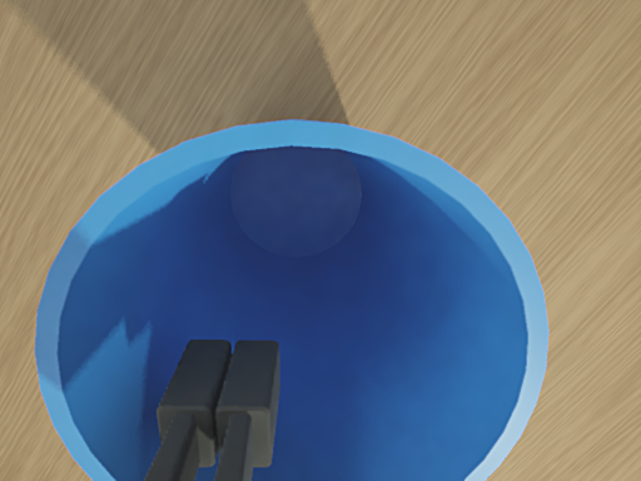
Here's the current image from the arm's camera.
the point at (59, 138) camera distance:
6.3 inches
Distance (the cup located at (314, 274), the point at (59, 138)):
3.8 inches
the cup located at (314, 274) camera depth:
6.4 inches
